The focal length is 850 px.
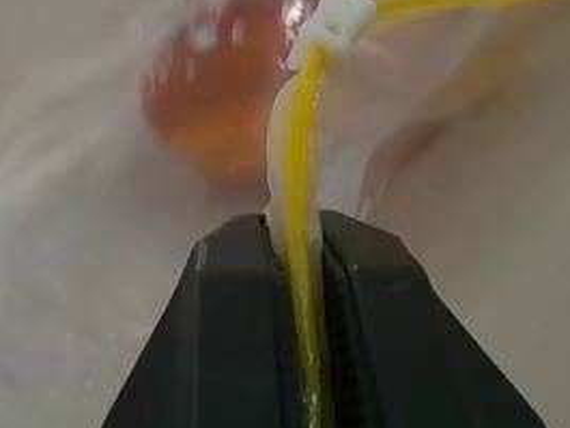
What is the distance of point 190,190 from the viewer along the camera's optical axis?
213 mm

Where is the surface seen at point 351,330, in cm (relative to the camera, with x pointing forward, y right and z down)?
(7.4, 0.5, 1.0)

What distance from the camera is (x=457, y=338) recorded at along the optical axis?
73 mm

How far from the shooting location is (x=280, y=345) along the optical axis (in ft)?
0.236

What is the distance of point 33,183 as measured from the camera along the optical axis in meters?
0.249

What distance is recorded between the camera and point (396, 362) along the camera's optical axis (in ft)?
0.230

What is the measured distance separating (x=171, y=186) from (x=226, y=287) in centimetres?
14.4

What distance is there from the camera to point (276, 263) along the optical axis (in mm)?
83

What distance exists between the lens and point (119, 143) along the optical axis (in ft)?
0.788

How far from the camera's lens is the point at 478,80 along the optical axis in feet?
0.666

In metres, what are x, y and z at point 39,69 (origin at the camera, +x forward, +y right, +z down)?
(0.316, -0.094, -0.055)

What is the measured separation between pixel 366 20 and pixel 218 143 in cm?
9.7

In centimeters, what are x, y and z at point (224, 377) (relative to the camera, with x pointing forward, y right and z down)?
(6.8, -0.5, 1.3)

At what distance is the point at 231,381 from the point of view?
6.8 centimetres
